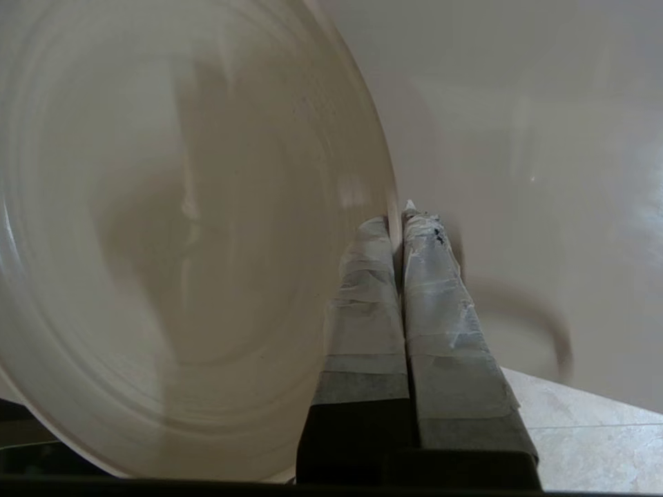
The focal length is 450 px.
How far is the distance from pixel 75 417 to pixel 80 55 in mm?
154

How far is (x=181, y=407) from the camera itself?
206 millimetres

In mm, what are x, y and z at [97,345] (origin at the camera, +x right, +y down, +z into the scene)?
(-109, 46, 216)

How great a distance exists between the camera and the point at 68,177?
8.09 inches

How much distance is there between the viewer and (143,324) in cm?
21.4

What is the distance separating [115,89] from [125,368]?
12.5cm

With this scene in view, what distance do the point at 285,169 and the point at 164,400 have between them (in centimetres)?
12.1

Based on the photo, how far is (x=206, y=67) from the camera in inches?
6.82

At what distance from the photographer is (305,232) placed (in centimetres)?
17.8

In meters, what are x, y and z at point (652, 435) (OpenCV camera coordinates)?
(0.756, 0.441, 0.986)

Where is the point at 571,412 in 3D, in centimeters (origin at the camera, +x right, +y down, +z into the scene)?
(58.4, 39.9, 103.7)

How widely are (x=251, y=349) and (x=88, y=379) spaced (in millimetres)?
80

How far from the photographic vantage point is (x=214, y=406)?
201mm

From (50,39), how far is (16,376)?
14.3 centimetres

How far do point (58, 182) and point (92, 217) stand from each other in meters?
0.020

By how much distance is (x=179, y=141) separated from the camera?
0.629 feet

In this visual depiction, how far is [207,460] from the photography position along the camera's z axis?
190 mm

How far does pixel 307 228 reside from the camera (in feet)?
0.580
